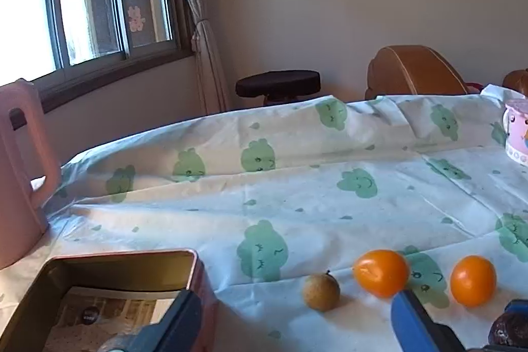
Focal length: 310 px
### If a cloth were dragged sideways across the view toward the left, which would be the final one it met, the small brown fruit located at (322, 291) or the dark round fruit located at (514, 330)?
the small brown fruit

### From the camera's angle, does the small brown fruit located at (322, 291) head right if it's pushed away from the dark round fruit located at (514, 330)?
no

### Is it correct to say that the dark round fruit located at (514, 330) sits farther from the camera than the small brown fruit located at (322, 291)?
no

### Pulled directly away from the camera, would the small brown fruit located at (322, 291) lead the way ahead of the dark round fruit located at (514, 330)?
yes

